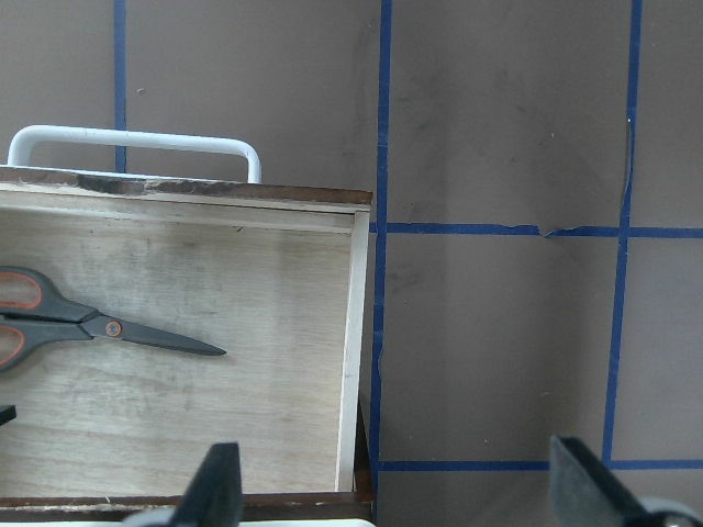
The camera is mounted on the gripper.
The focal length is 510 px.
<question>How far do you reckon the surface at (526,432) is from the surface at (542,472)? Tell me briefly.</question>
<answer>The surface at (526,432) and the surface at (542,472) are 4.7 cm apart.</answer>
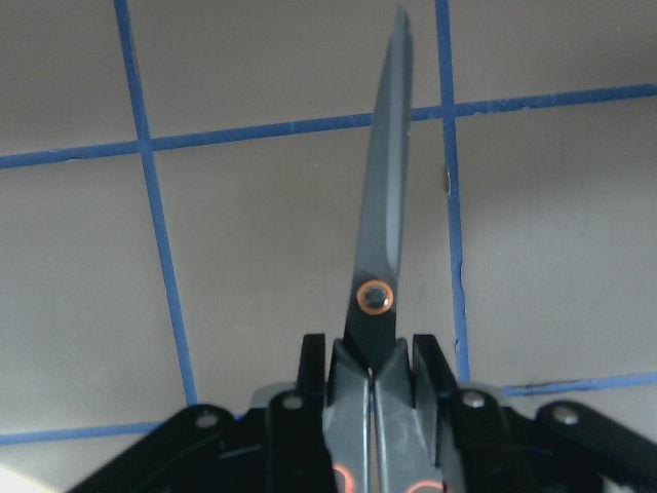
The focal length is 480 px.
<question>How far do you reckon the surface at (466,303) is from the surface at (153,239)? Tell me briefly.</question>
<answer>The surface at (466,303) and the surface at (153,239) are 26.4 cm apart.</answer>
